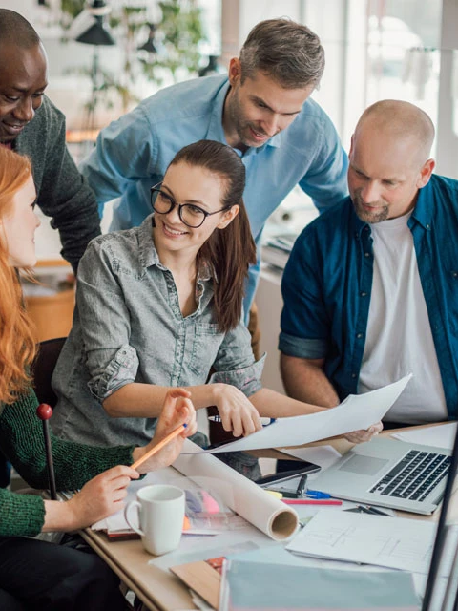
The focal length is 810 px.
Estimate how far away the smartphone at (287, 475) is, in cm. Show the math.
Edge pixels: (255, 483), (316, 464)
Real span parallel to the image plane ≈ 11.2 cm
Span in the image = √((316 − 255)² + (483 − 464)²) = 64 px
Distance from the camera = focal length × real span / span in the image = 810 × 11.2 / 64 = 141.8 cm
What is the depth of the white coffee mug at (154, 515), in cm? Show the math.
Edge pixels: (155, 484), (155, 556)
Real span parallel to the image plane ≈ 10.1 cm
Span in the image = 556 − 484 = 72 px
Distance from the camera = focal length × real span / span in the image = 810 × 10.1 / 72 = 113.6 cm
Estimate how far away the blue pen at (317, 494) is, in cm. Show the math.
Edge pixels: (304, 493), (331, 496)
Real span parallel to the image plane ≈ 4.5 cm
Span in the image = √((331 − 304)² + (496 − 493)²) = 27 px
Distance from the camera = focal length × real span / span in the image = 810 × 4.5 / 27 = 135.0 cm
